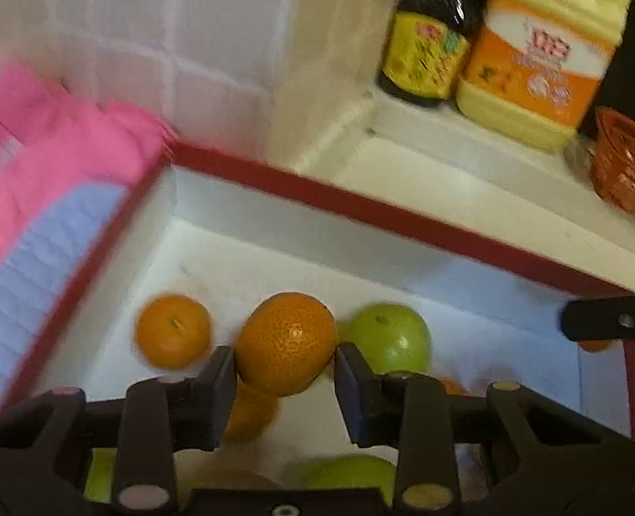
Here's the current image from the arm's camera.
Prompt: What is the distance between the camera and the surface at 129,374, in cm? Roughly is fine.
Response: That's 24 cm.

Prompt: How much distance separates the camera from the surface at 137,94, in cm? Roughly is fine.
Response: 32 cm from the camera.

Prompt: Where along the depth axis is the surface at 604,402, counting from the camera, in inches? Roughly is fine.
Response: Somewhere near 10 in.

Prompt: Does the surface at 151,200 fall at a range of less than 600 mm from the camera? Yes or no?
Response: yes

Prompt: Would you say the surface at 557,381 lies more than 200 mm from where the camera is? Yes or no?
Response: yes

